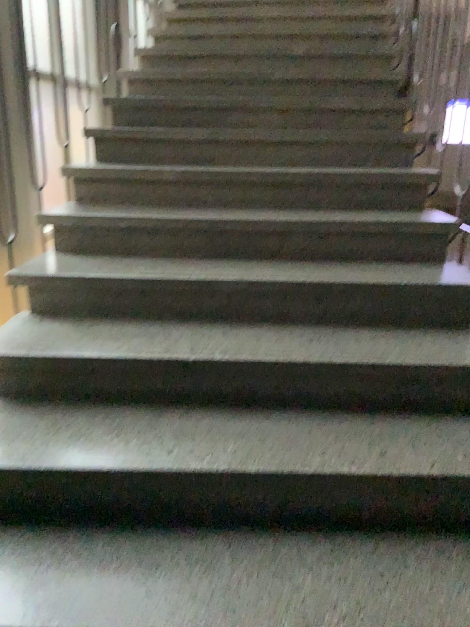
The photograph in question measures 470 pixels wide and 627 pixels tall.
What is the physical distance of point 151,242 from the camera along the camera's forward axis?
2066mm

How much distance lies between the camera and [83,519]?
51.7 inches

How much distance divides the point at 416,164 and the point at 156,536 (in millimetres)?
1933

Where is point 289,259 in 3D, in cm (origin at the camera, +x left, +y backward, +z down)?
(-21, -203, -18)

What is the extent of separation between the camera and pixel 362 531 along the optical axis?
1.31 m

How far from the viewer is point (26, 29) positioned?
202 centimetres

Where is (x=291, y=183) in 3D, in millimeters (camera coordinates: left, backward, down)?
(-261, -2383, -560)

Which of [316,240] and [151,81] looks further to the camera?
[151,81]

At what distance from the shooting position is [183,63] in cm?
337

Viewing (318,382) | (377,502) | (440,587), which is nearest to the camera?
(440,587)

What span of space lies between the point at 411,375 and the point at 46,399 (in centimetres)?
109

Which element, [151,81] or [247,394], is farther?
[151,81]

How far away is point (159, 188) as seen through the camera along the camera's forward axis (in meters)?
2.31

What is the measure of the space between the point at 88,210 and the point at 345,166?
3.92 ft

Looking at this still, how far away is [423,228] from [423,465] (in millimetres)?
1070

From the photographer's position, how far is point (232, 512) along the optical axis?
1.31 metres

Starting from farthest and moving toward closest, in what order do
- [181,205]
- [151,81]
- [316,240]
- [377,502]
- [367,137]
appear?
[151,81]
[367,137]
[181,205]
[316,240]
[377,502]

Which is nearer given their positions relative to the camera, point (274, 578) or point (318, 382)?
point (274, 578)

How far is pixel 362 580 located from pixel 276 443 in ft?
1.24

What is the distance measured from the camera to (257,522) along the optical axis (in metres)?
1.33

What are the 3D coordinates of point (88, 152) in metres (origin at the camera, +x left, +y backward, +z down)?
(0.73, -2.60, -0.77)

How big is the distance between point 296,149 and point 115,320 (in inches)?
53.0

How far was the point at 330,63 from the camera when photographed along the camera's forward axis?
10.6ft
